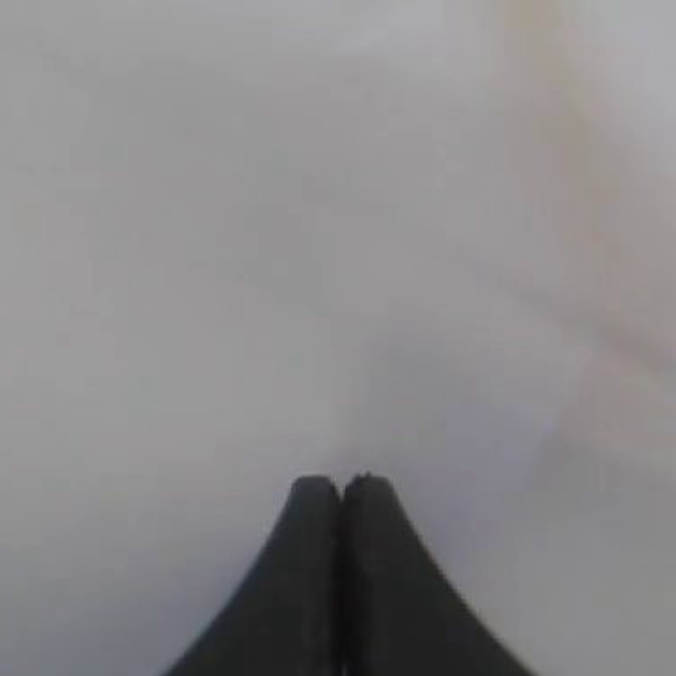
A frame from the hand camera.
7cm forward along the gripper axis — would that still leave it short of the white paper at (x=264, y=225)? (Y/N)
N
In the gripper's camera frame: up or down to point at the white paper at (x=264, y=225)?
up
left/right distance from the fingertips to the white paper at (x=264, y=225)
Report lengths in cm. Positive means right.
-1.2
